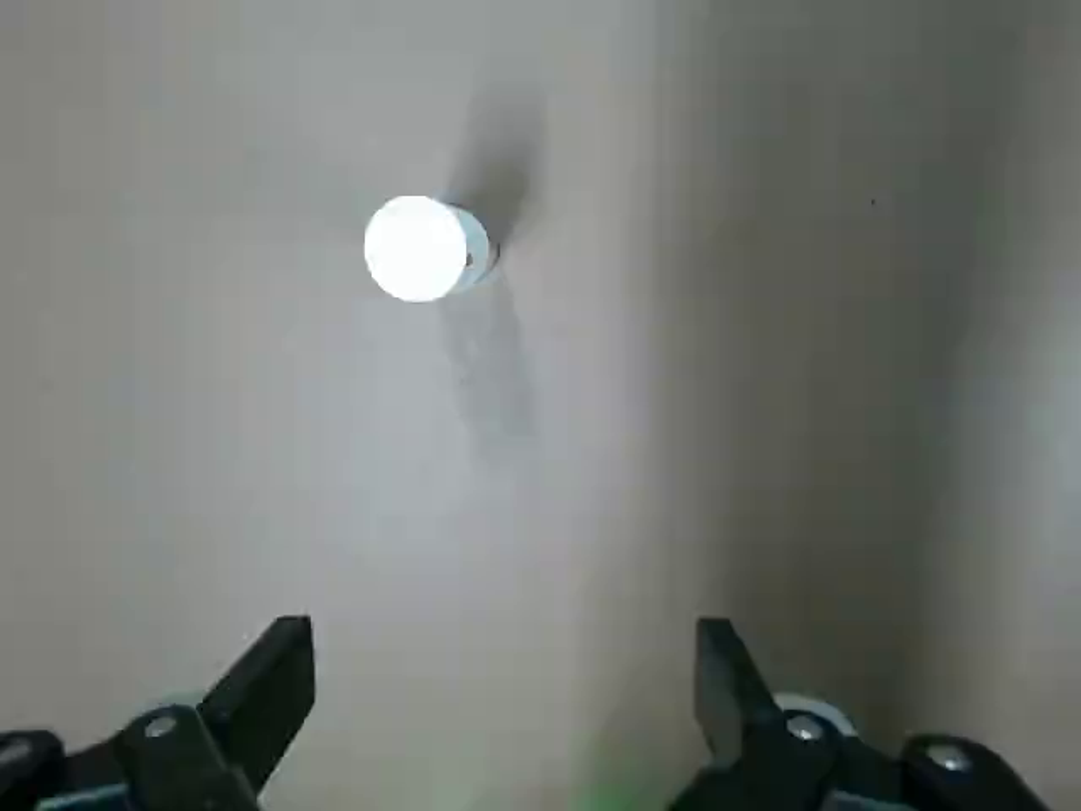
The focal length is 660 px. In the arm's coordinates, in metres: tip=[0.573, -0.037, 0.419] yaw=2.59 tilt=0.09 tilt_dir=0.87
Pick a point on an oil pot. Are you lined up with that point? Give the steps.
Oil pot: at (418, 249)
Spot straight below the gripper: (548, 367)
Gap right in the picture ~ -0.070 m
Gap up in the picture ~ 0.095 m
Picture right, in the arm's axes = (cos(yaw), sin(yaw)) = (cos(2.59), sin(2.59)) = (-0.852, 0.524)
Picture up, in the arm's axes = (-sin(yaw), cos(yaw)) = (-0.524, -0.852)
Move = gap right * picture right + gap up * picture up = -0.070 * (-0.852, 0.524) + 0.095 * (-0.524, -0.852) = (0.010, -0.118) m
Target = tip + move = (0.573, -0.037) + (0.010, -0.118) = (0.583, -0.155) m
Distance to move = sqrt(0.010**2 + (-0.118)**2) = 0.118 m
Lined up (within 0.02 m)? 0.118 >= 0.02, so no
